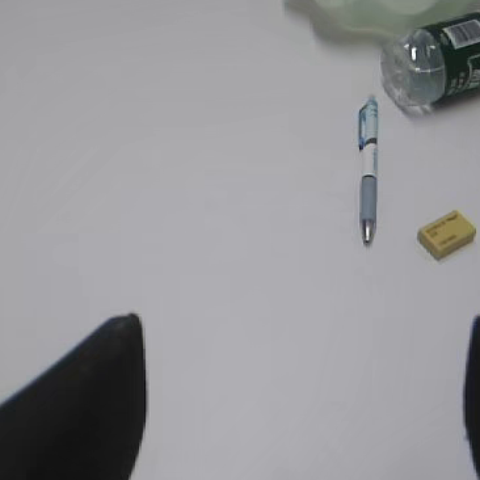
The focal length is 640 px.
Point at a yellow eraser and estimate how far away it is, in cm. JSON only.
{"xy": [450, 232], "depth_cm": 42.0}
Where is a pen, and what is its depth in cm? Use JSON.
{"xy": [369, 114], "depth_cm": 50.6}
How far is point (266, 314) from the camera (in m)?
0.39
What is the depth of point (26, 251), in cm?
42.8
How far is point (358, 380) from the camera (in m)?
0.36
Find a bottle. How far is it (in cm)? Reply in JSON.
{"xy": [447, 58], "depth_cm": 48.6}
